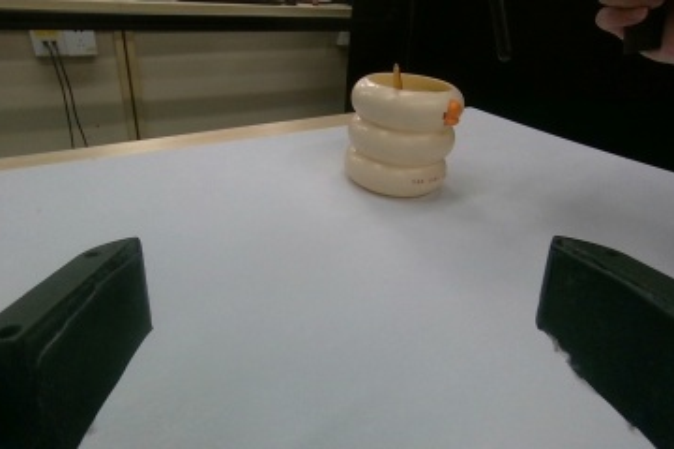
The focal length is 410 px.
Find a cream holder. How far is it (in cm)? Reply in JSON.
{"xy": [401, 135], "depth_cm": 35.5}
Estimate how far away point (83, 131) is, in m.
1.40
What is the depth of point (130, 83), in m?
1.42
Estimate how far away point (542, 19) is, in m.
1.04
